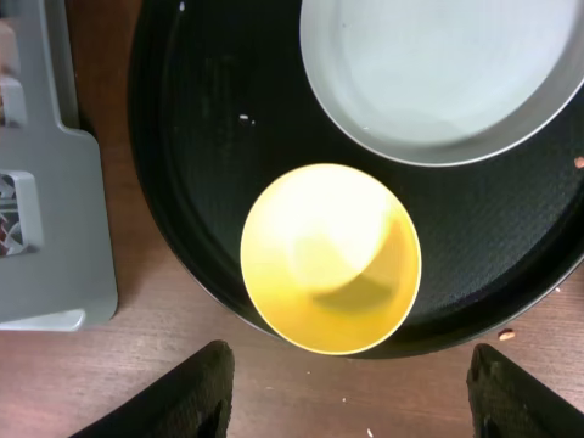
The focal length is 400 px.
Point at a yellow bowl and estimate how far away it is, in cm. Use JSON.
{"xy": [331, 257], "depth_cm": 29.0}
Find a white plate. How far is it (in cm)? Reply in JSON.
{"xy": [444, 77], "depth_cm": 26.6}
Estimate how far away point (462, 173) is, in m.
0.269
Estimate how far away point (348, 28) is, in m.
0.282
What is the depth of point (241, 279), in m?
0.326
